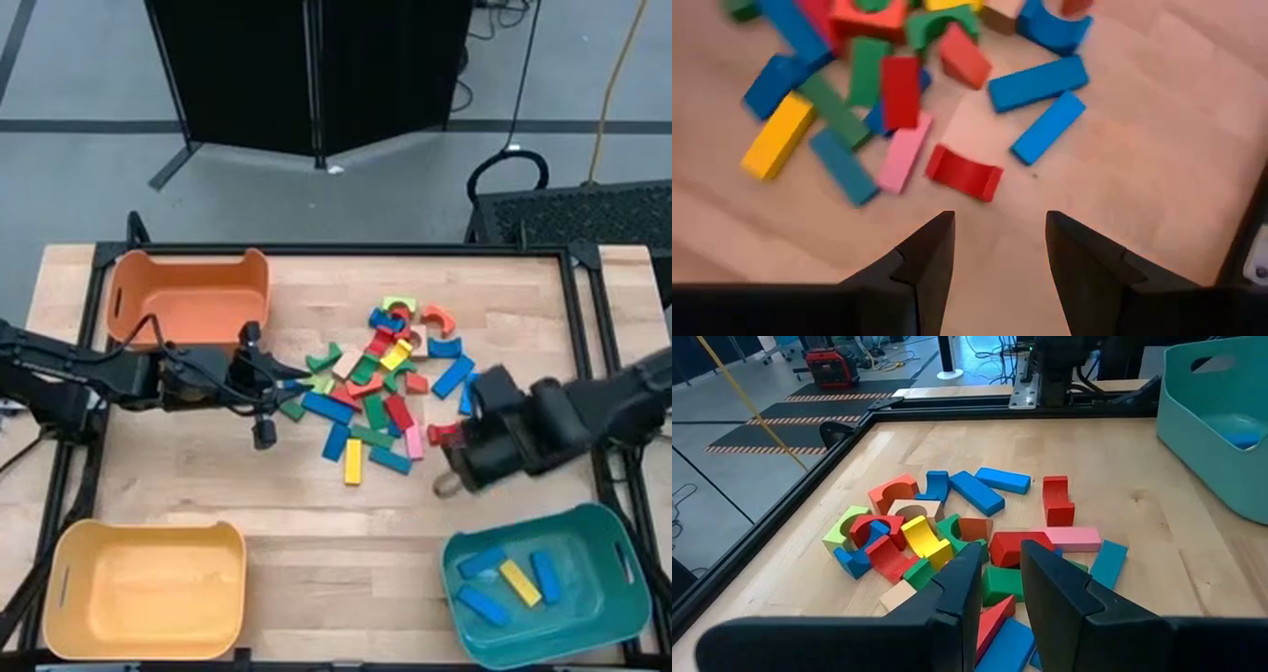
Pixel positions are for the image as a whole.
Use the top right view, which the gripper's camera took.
- the red arch block at pixel <965, 173> distance from viewpoint: 26.4 centimeters
- breadth of the red arch block at pixel <965, 173>: 2.9 centimeters
- the red arch block at pixel <965, 173> size along longest axis: 6.1 centimeters
